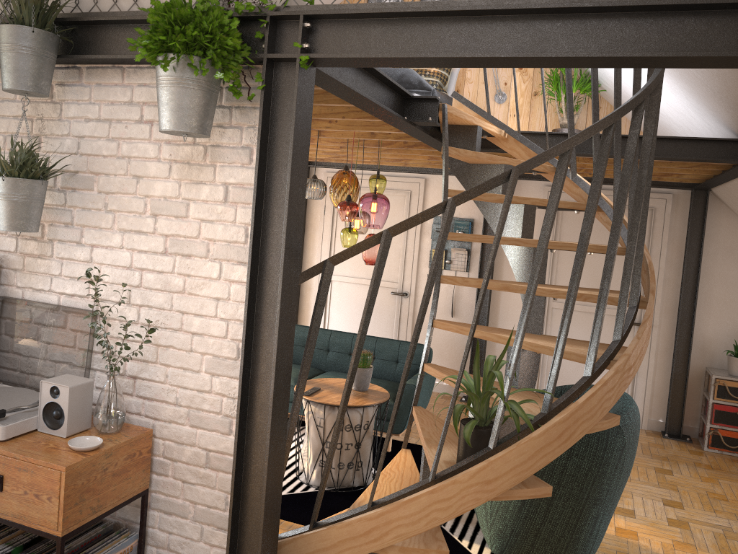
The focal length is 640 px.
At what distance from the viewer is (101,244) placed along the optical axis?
8.35 ft

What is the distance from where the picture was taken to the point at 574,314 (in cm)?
646

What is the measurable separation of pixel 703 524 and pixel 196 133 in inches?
162

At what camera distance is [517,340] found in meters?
2.39

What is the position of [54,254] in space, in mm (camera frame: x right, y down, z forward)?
(-1297, 18, 2632)

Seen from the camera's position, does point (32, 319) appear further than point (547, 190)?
No

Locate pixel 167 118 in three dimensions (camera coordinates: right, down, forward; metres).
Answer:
(-0.67, -0.43, 2.12)

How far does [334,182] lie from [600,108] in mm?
3205

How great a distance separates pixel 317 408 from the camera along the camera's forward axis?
4229 millimetres

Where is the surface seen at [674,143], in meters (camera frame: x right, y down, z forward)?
(1.93, -0.67, 4.02)

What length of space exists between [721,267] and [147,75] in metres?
5.54

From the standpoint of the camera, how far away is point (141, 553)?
2454 millimetres

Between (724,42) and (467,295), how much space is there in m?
5.18

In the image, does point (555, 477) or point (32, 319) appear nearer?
point (32, 319)

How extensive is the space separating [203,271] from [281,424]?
2.07ft

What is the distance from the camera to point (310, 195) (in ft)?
14.8

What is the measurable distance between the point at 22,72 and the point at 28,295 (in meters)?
0.92

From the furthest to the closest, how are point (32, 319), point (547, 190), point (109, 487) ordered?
1. point (547, 190)
2. point (32, 319)
3. point (109, 487)

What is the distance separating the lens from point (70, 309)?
2.59 meters

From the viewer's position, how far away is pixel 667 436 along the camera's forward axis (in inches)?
237

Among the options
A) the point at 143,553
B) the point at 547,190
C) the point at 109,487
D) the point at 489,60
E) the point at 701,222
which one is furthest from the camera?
the point at 547,190

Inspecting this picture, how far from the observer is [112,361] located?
2539 mm

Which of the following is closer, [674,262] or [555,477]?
[555,477]
